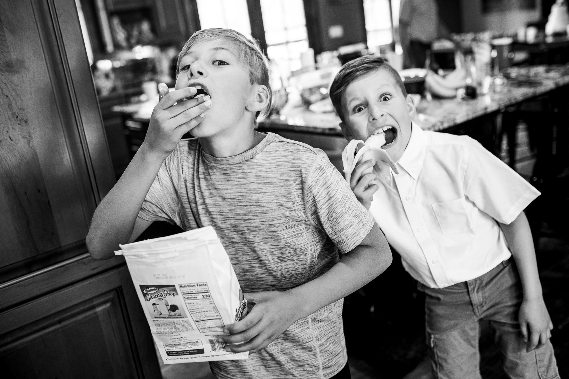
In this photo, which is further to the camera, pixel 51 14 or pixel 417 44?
pixel 417 44

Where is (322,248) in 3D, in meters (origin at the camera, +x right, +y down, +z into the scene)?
(0.09, 0.13, 1.04)

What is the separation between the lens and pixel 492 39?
6.74 metres

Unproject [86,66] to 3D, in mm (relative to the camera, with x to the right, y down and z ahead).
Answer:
(-525, -328, 1225)

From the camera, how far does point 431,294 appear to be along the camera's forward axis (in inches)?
55.1

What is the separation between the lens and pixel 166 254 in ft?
2.56

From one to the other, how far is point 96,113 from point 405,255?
0.96 m

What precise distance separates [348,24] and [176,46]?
3.18 m

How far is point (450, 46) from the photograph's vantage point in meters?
5.20

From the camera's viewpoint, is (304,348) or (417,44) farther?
(417,44)

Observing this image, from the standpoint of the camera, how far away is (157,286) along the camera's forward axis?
2.69ft

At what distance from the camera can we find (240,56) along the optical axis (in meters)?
0.96

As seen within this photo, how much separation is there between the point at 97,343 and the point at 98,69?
546cm

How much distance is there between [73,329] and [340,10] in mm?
7761

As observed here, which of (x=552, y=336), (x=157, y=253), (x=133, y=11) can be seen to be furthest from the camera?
(x=133, y=11)

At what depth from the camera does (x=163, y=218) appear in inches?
42.5

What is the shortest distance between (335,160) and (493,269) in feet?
3.34

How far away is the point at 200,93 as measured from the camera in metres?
0.90

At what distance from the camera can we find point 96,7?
19.8 ft

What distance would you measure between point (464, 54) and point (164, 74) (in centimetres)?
456

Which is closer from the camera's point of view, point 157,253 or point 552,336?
point 157,253

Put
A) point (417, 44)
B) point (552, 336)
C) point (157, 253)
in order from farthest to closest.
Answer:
point (417, 44)
point (552, 336)
point (157, 253)

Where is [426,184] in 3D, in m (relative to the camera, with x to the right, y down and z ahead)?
(0.41, -0.01, 1.32)
